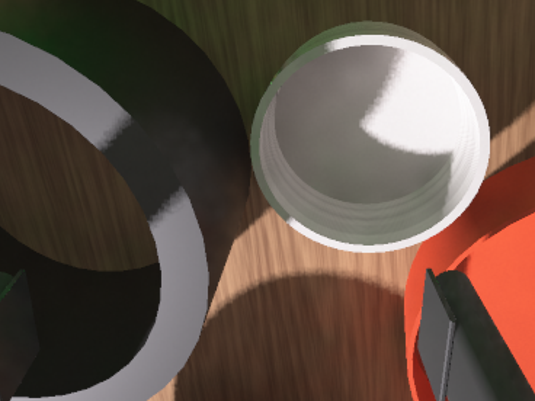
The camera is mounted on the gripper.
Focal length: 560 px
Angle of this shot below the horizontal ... 60 deg
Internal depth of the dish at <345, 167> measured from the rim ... 0.7 inches
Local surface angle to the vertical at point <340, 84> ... 90 deg
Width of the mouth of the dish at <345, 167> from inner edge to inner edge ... 1.9 inches
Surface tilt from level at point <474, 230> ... 88 deg
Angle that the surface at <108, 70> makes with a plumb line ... 0 deg
